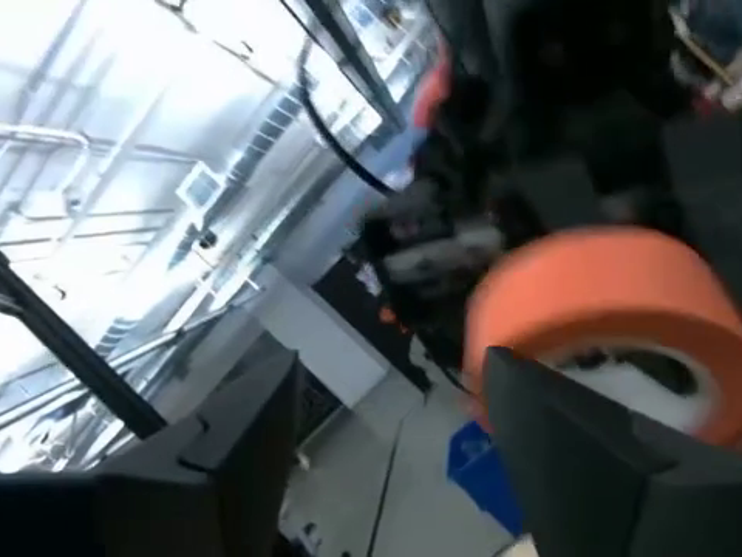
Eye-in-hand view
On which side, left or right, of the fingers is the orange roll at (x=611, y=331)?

Right.

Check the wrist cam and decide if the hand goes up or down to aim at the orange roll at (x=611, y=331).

Up.

